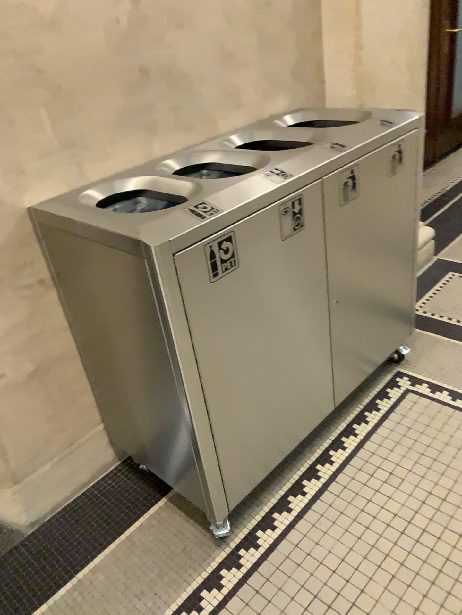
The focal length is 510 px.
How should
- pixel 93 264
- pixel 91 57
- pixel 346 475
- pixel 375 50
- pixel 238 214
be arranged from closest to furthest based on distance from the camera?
pixel 238 214
pixel 93 264
pixel 91 57
pixel 346 475
pixel 375 50

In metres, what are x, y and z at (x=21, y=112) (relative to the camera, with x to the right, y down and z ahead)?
(-0.56, -0.51, 1.35)

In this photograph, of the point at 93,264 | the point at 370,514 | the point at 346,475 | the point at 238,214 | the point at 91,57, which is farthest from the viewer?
the point at 346,475

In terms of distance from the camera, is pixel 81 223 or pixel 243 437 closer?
pixel 81 223

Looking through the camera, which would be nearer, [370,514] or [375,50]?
[370,514]

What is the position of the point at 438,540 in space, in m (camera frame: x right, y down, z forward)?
(0.59, 0.68, 1.48)

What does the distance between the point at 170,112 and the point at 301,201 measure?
628 millimetres

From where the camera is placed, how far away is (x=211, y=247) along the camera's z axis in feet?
3.86

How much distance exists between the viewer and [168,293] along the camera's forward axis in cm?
112

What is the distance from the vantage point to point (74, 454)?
178 cm

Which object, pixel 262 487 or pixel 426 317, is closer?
pixel 262 487

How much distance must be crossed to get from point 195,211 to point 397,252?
3.19 ft

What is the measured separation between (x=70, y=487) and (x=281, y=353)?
92 centimetres

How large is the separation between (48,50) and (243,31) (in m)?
0.77

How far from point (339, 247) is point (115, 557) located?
1.17 m

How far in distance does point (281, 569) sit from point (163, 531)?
1.30ft

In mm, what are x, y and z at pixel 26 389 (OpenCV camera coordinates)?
(-630, 256, 1569)

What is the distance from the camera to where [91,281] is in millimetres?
1360

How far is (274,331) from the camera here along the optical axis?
4.74 feet

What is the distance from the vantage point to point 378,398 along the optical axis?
2.01m

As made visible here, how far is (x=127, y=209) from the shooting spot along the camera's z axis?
148 cm

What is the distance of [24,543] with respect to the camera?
1.68 meters

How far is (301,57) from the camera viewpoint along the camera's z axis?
6.90 ft
